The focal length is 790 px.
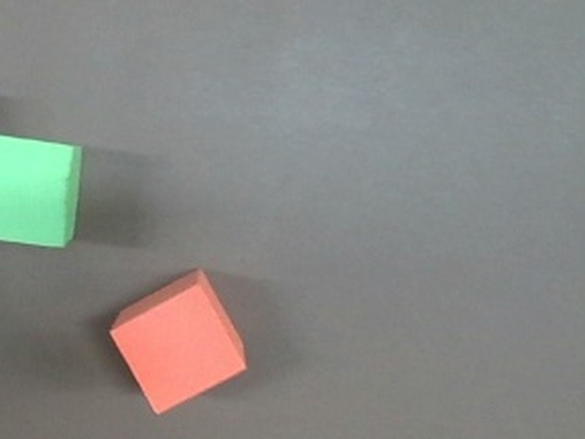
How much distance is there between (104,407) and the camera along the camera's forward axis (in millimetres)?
517

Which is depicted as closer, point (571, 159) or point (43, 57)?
point (43, 57)

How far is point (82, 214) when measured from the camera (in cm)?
50.5

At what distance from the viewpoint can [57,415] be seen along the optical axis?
1.687ft

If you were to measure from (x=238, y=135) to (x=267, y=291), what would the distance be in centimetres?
10.4

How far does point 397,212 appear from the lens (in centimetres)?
52.8

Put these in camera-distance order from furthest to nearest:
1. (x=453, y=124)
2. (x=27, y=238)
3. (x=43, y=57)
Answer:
(x=453, y=124) > (x=43, y=57) > (x=27, y=238)

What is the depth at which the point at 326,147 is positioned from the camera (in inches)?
20.45

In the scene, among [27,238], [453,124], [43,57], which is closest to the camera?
[27,238]

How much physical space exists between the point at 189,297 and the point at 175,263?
6.1 centimetres

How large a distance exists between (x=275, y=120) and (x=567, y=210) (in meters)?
0.20

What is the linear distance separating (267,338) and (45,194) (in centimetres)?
17.7

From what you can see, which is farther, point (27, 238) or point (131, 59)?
point (131, 59)

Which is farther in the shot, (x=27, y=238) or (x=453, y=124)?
(x=453, y=124)

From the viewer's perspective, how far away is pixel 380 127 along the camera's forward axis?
1.714 feet

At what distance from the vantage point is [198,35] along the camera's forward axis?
50.4 centimetres

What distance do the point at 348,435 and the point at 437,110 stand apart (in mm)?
224

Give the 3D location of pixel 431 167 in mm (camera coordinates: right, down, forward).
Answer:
(88, -33, 529)

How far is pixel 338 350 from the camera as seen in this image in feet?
1.75

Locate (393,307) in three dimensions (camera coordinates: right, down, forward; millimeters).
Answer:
(65, 59, 533)

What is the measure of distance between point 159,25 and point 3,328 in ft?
0.73

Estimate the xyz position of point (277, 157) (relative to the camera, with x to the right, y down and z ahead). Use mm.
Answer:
(-11, -39, 516)

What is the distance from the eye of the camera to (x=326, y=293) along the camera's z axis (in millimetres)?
528
